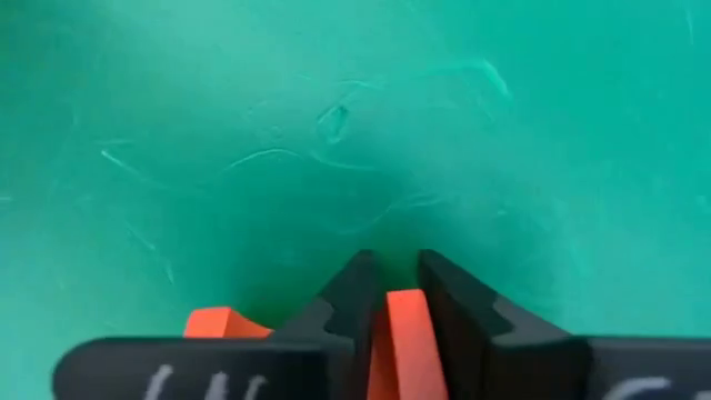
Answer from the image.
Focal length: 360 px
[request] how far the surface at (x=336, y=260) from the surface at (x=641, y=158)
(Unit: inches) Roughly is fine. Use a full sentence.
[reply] The distance of the surface at (x=336, y=260) from the surface at (x=641, y=158) is about 4 inches.
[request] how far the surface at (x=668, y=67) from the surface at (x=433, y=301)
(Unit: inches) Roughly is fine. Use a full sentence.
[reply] The distance of the surface at (x=668, y=67) from the surface at (x=433, y=301) is about 4 inches.
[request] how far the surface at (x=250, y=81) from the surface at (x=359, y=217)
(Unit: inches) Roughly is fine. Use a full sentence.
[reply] The distance of the surface at (x=250, y=81) from the surface at (x=359, y=217) is about 2 inches.
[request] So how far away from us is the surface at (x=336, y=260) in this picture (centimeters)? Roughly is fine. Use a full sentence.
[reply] The surface at (x=336, y=260) has a depth from the camera of 11 centimeters.
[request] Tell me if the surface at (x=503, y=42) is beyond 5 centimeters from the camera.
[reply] yes
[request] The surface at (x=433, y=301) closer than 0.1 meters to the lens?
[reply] yes
